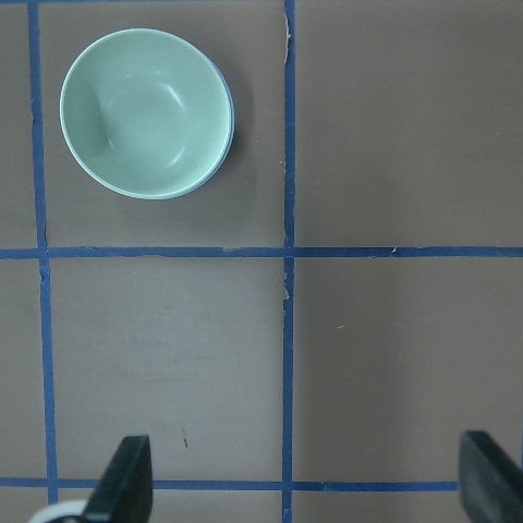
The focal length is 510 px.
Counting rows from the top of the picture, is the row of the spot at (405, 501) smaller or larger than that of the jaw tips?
larger

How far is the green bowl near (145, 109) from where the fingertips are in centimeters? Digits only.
38.2

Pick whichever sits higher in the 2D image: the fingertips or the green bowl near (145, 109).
the green bowl near (145, 109)

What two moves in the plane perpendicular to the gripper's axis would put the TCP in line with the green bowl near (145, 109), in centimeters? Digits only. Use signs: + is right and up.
-12.2, 16.3

